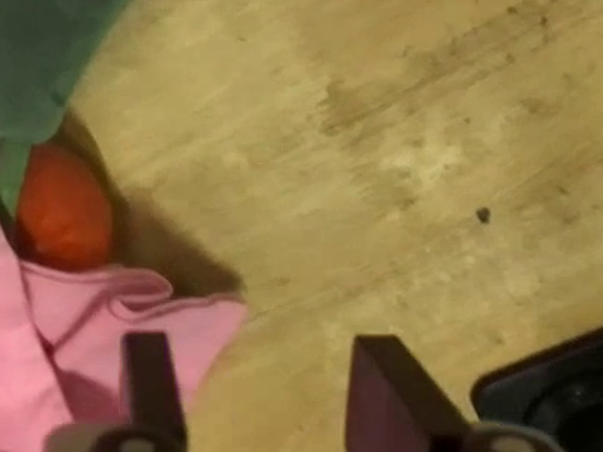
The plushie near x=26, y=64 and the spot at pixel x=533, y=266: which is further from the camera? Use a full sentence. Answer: Between the spot at pixel x=533, y=266 and the plushie near x=26, y=64, the one that lies farther from the camera is the spot at pixel x=533, y=266.
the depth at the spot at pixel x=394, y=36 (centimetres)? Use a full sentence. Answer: Along the camera's viewing axis, the spot at pixel x=394, y=36 is 37.1 cm out.
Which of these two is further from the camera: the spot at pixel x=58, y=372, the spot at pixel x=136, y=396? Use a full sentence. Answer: Between the spot at pixel x=58, y=372 and the spot at pixel x=136, y=396, the one lying at greater depth is the spot at pixel x=58, y=372.
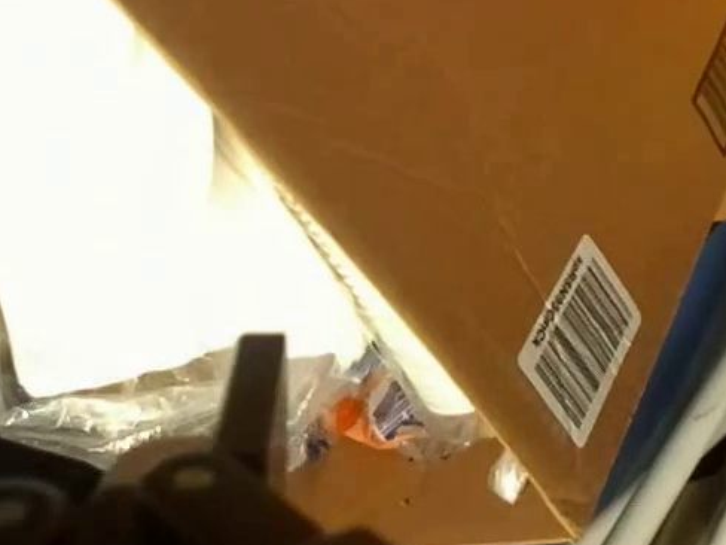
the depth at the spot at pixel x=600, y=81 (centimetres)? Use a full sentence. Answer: Along the camera's viewing axis, the spot at pixel x=600, y=81 is 48.6 cm out.
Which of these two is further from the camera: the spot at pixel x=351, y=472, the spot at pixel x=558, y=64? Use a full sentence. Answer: Between the spot at pixel x=351, y=472 and the spot at pixel x=558, y=64, the one lying at greater depth is the spot at pixel x=351, y=472.
